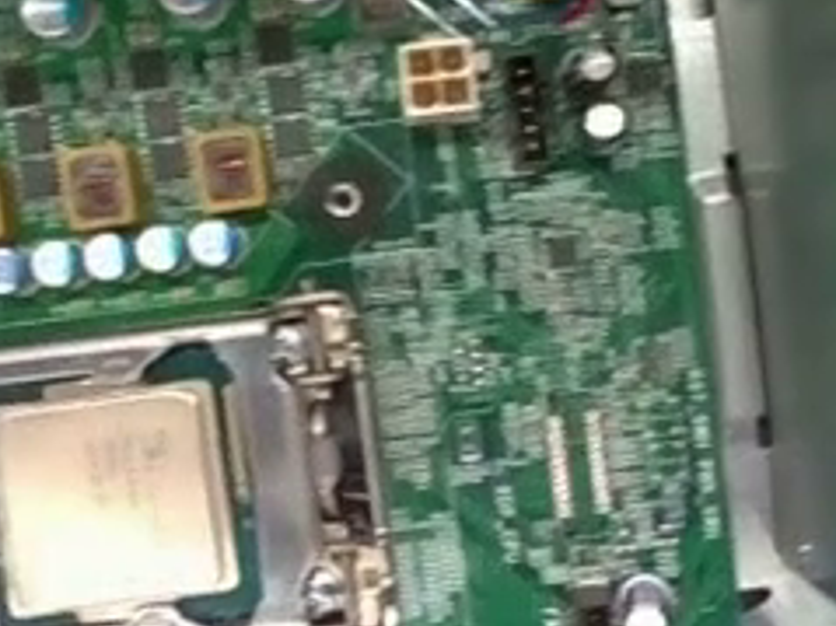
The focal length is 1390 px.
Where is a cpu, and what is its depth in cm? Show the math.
Pixel: (110, 494)
Edges: (94, 390), (124, 612)
Size in pixels = sqrt((124 - 94)**2 + (612 - 390)**2) = 224 px
Real size ~ 3.2 cm
Depth = focal length * real size / size in pixels = 1390 * 3.2 / 224 = 19.9 cm
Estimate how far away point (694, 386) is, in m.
0.20
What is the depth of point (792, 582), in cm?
21.6
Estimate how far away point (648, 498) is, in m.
0.20
